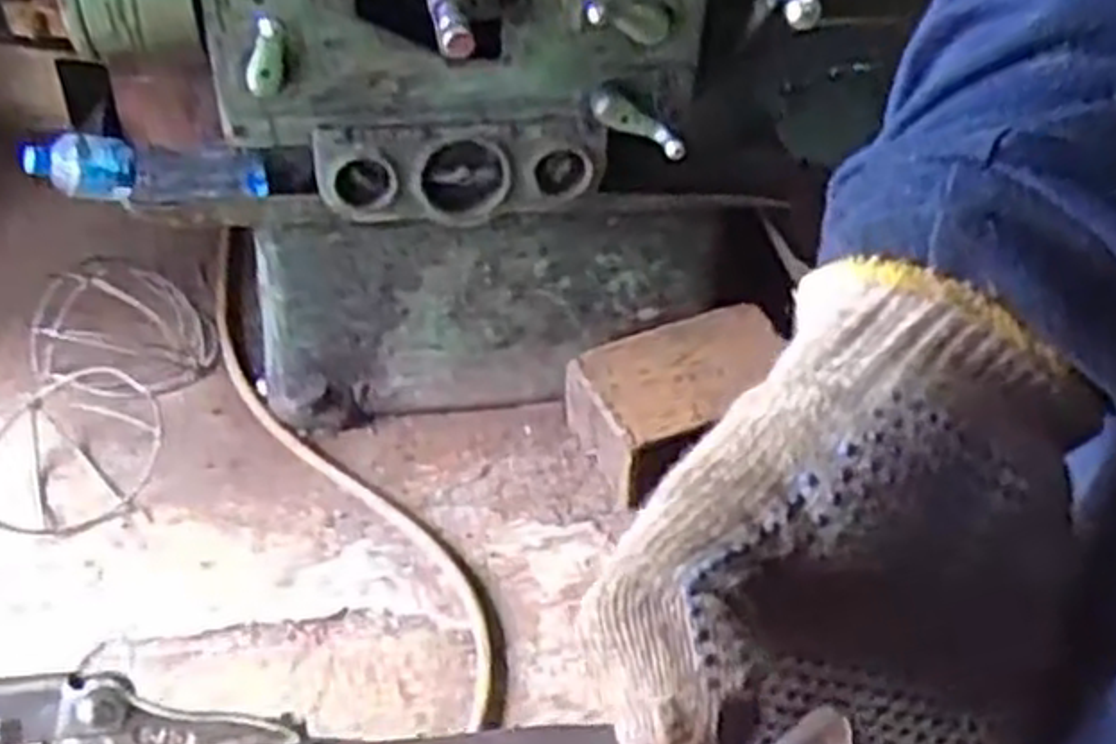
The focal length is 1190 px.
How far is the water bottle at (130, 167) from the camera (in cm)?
143.4
